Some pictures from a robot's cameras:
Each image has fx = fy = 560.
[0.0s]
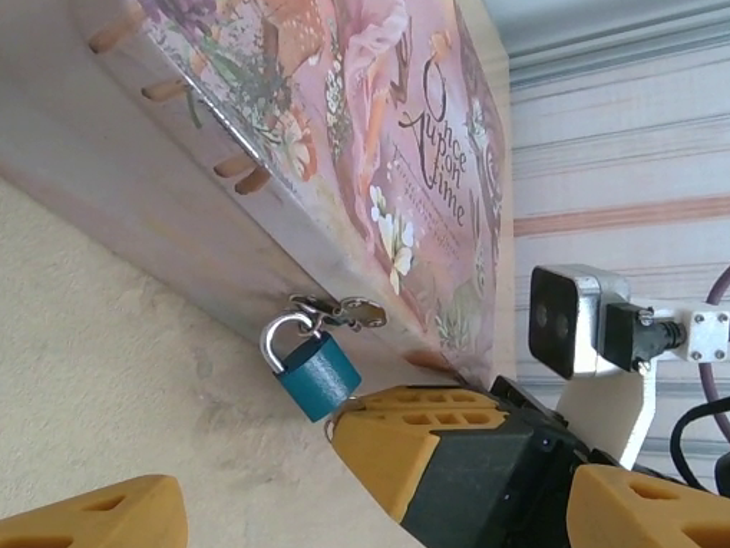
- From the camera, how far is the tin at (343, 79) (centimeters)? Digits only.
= 16.9
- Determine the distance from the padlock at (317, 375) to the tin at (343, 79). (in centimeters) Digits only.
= 9.7
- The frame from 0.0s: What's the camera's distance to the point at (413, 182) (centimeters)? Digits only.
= 21.5
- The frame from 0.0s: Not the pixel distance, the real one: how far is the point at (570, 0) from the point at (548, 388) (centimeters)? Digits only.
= 55.2
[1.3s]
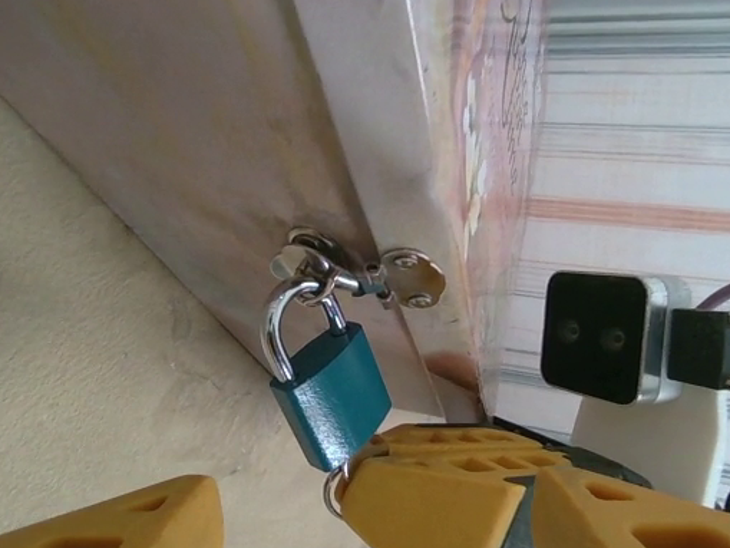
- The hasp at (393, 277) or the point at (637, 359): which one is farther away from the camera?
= point at (637, 359)
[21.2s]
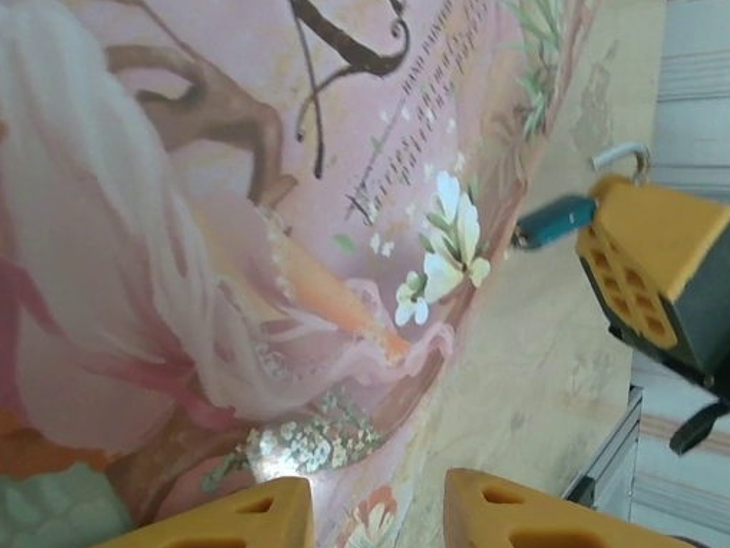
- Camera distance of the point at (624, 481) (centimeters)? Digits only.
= 70.3
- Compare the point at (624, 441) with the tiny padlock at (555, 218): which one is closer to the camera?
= tiny padlock at (555, 218)
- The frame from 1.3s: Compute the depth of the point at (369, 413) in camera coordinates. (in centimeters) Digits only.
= 12.8
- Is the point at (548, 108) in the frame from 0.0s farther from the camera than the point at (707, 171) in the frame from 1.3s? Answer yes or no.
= Yes.
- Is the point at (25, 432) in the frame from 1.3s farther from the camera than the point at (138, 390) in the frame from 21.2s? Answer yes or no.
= Yes.
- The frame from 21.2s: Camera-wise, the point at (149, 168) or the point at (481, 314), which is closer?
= point at (149, 168)
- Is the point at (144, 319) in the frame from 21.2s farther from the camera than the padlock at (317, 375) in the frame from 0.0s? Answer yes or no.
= No.
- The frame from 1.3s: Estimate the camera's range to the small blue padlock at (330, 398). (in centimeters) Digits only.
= 11.8
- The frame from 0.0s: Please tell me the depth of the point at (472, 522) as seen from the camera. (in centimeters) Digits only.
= 20.2
